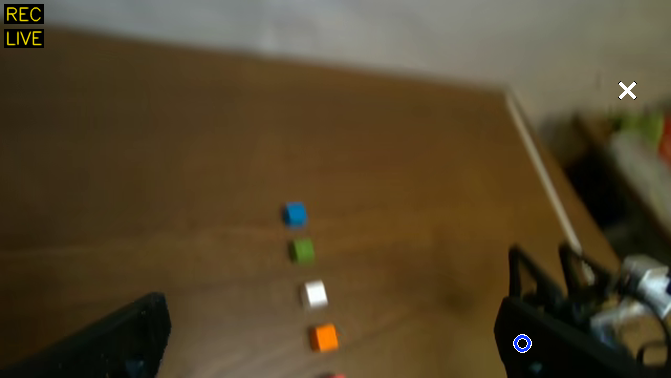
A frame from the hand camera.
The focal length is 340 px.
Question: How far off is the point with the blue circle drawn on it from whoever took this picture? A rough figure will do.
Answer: 8 cm.

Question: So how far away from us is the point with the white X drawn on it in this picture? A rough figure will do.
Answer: 129 cm.

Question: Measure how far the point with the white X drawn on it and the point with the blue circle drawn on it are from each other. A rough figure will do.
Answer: 168 cm.

